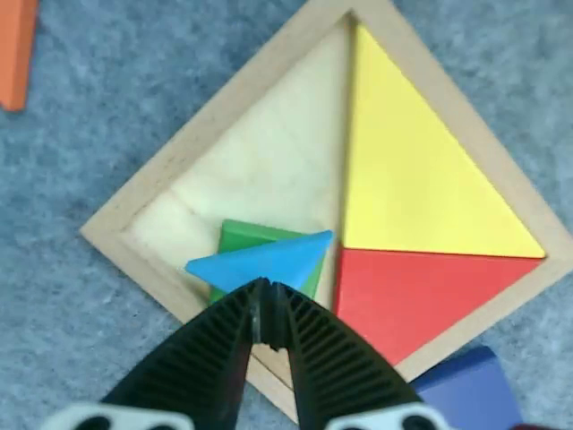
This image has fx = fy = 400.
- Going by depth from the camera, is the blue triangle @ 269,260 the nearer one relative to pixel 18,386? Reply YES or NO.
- YES
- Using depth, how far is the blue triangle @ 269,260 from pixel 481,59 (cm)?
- 9.1 centimeters
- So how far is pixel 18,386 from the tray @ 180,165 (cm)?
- 11.7 centimeters
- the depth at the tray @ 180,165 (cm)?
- 12.7 centimeters
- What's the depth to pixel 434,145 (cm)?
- 12.3 centimeters
